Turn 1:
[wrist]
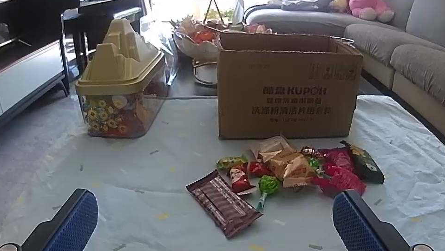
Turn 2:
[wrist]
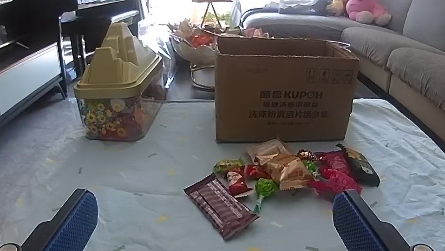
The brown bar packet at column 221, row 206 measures 1.6 inches across.
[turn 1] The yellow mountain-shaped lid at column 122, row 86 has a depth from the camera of 17.1 inches.
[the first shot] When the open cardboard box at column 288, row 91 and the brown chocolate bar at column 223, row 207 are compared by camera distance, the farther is the open cardboard box.
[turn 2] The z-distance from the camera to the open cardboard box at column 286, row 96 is 17.1 inches.
